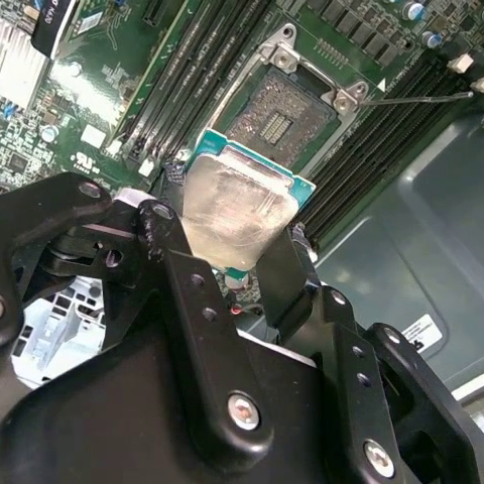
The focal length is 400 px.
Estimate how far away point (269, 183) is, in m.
0.139
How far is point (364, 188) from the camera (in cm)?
27.3
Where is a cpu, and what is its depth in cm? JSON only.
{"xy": [239, 202], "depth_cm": 14.2}
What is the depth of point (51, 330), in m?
0.301
